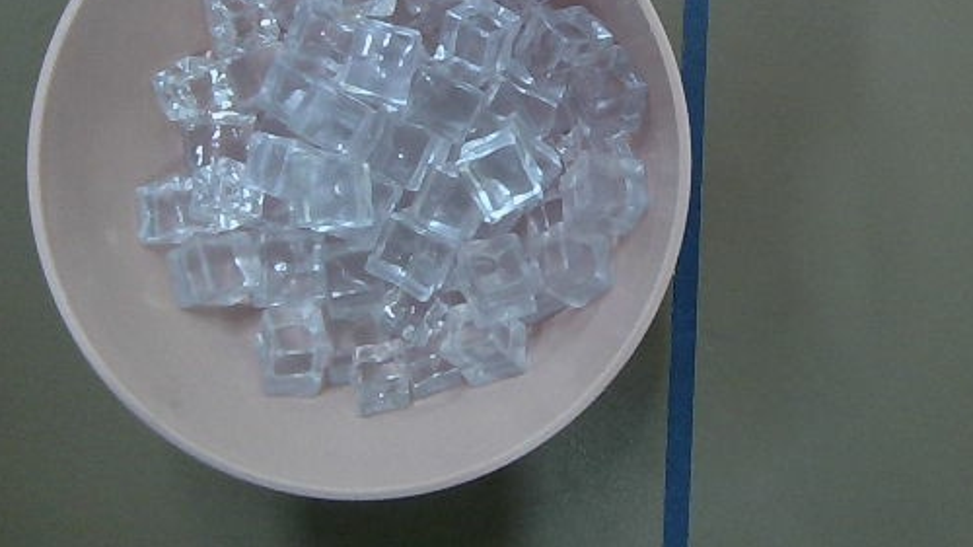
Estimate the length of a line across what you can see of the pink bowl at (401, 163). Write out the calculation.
Actual span: about 20.1 cm
Endpoints: (28, 163), (687, 163)
Span in the image = 687 - 28 = 659 px
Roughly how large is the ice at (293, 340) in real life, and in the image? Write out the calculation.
Actual span: about 3.1 cm
Endpoints: (289, 306), (300, 395)
Span in the image = sqrt((300 - 289)^2 + (395 - 306)^2) = 90 px
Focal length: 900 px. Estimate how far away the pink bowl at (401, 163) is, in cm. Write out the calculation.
Distance from the camera = focal length * actual span / span in the image = 900 * 20.1 / 659 = 27.5 cm
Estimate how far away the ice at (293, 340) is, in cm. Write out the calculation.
Distance from the camera = focal length * actual span / span in the image = 900 * 3.1 / 90 = 31.0 cm
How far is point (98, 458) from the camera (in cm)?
36.9
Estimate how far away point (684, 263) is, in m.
0.36
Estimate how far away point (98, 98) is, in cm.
29.3
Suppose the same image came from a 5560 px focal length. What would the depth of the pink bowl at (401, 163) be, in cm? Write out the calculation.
Distance from the camera = focal length * actual span / span in the image = 5560 * 20.1 / 659 = 169.6 cm
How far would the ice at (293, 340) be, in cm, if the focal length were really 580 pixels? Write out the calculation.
Distance from the camera = focal length * actual span / span in the image = 580 * 3.1 / 90 = 20.0 cm
